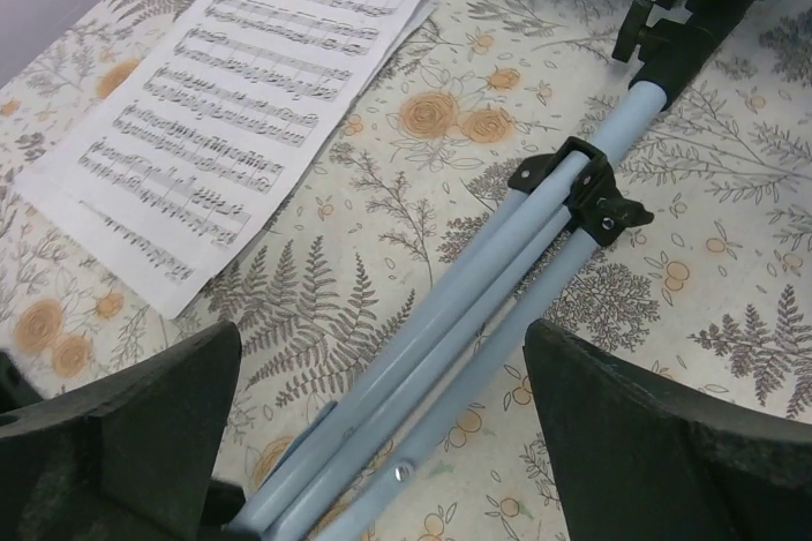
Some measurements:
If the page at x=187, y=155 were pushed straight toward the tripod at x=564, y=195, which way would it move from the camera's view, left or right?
Right.
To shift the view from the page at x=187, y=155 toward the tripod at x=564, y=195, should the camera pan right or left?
Right.
